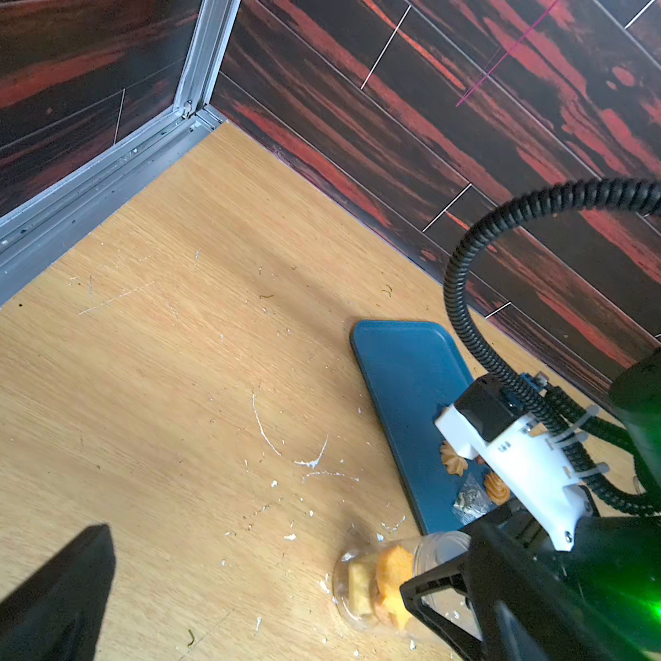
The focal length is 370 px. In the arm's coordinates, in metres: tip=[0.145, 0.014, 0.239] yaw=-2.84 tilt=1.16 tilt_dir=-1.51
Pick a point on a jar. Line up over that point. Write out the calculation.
Jar: at (377, 576)
Spot straight below the gripper: (122, 594)
Gap right in the image ≈ 0.188 m
Gap up in the image ≈ 0.014 m
Image right, in the arm's axes = (cos(yaw), sin(yaw)) = (cos(-2.84), sin(-2.84)) = (-0.955, -0.297)
Image up, in the arm's axes = (-sin(yaw), cos(yaw)) = (0.297, -0.955)
Move = gap right × image right + gap up × image up = 0.188 × (-0.955, -0.297) + 0.014 × (0.297, -0.955) = (-0.175, -0.069) m
Target = tip + move = (0.145, 0.014) + (-0.175, -0.069) = (-0.030, -0.055) m
Length of the move = √((-0.175)² + (-0.069)²) = 0.188 m
Already lined up (within 0.02 m)? 0.188 ≥ 0.02, so no
